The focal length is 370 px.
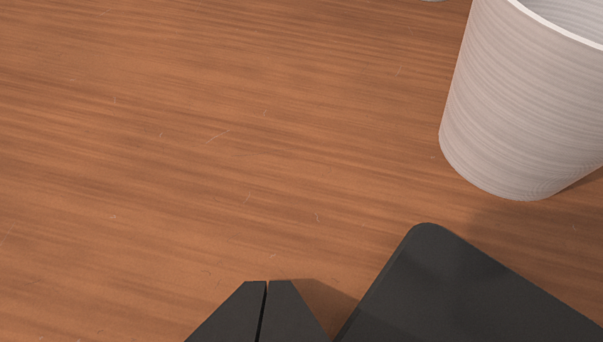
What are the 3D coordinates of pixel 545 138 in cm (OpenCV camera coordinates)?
(8.3, -1.1, 12.5)

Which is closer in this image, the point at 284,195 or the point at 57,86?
the point at 284,195

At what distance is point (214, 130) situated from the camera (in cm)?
17.4

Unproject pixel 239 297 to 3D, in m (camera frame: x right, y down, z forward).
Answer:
(-0.018, 0.037, 0.107)

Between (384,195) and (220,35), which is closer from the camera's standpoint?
(384,195)

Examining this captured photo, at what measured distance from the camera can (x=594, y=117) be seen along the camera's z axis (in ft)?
0.365

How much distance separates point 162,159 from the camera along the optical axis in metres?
0.161

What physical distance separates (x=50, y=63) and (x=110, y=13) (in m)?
0.055

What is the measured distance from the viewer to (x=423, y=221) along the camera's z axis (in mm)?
151

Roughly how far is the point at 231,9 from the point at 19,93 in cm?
13.0

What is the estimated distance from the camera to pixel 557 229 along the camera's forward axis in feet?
0.501

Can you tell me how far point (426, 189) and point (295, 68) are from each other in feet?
0.327

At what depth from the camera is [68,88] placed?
18.4cm

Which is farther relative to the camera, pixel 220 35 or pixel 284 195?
pixel 220 35

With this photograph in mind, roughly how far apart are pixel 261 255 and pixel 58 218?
0.079 metres

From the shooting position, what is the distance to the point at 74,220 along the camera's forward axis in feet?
0.458

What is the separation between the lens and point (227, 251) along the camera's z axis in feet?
0.447
